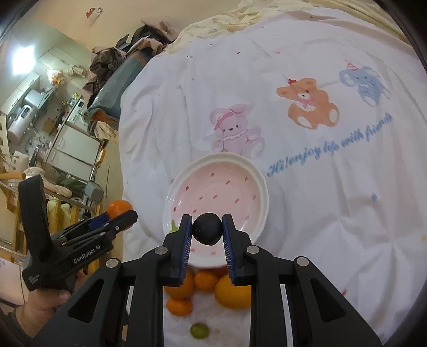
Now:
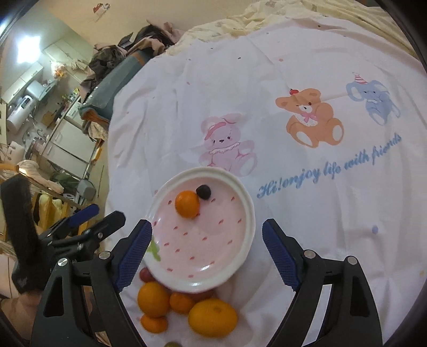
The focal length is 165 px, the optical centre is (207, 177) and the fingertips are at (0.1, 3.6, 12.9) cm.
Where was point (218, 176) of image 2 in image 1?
[231, 160]
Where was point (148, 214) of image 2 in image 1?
[167, 201]
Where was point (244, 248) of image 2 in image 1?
[261, 219]
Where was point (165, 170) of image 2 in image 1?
[179, 160]
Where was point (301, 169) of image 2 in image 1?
[304, 149]
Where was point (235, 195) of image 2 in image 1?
[248, 176]
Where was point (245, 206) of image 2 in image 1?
[258, 183]
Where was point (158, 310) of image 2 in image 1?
[183, 291]
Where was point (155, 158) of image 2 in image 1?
[169, 149]
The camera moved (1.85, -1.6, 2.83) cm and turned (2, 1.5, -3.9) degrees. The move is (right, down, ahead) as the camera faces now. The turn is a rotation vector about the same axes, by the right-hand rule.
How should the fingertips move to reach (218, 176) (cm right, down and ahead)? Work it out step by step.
Match in image 1: (231, 160)
Lens distortion: small
Without the rotation = (231, 160) rotated by (-2, -1.5, 3.9) degrees = (227, 167)
Shift in x = 227 - 218 = 9 px, too small to triangulate
Estimated depth ≈ 26.0 cm
Right of the camera = (x - centre x) · depth / focal length = (218 - 207) · 26.0 / 165 = 1.7 cm
Down from the camera = (y - centre y) · depth / focal length = (176 - 177) · 26.0 / 165 = -0.2 cm
From the fingertips = (right, down, depth) - fingertips = (1.7, -0.2, 26.0) - (0.1, 3.6, 12.9) = (1.6, -3.8, 13.1) cm
Between the fingers? no
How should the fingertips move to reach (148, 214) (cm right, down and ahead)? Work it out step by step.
Match in image 1: (167, 201)
Lens distortion: too large to triangulate
Estimated depth ≈ 28.6 cm
Right of the camera ≈ -10.9 cm
Down from the camera ≈ 6.7 cm
From the fingertips = (right, down, depth) - fingertips = (-10.9, 6.7, 28.6) - (0.1, 3.6, 12.9) = (-11.0, 3.1, 15.7) cm
Between the fingers? no
